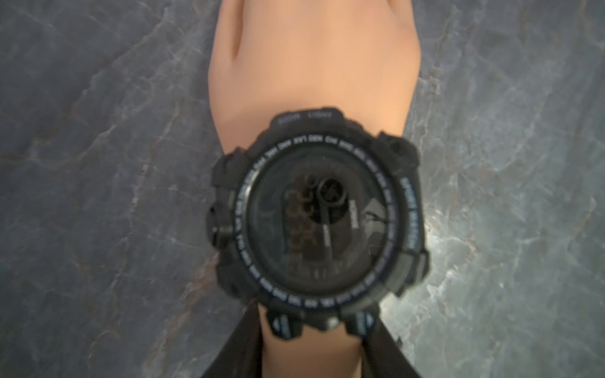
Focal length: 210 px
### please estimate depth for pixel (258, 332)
7 centimeters

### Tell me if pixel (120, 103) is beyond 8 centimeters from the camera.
yes

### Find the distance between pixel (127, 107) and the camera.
11 centimeters

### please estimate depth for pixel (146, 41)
11 centimeters

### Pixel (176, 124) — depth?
11 centimeters

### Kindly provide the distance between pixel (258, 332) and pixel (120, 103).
12 centimeters

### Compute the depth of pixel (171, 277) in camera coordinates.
11 centimeters

